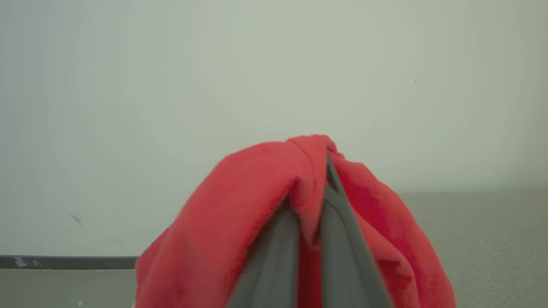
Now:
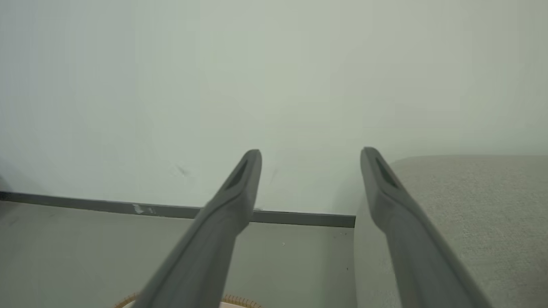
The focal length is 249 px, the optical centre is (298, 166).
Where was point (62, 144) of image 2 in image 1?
out of view
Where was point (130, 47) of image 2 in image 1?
[31, 87]
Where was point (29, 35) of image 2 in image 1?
out of view
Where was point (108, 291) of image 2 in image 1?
out of view
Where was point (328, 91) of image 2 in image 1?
[226, 138]
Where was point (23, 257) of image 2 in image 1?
out of view
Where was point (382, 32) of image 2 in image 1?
[266, 97]
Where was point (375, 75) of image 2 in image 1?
[264, 128]
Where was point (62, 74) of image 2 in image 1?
out of view
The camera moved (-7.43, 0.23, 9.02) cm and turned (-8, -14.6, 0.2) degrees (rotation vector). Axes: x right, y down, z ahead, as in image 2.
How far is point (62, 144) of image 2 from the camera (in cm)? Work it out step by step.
Same point in image 1: out of view, so can't triangulate
Depth: about 63.5 cm
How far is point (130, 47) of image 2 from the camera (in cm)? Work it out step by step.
Same point in image 1: (31, 87)
Lens distortion: too large to triangulate
Depth: about 47.0 cm
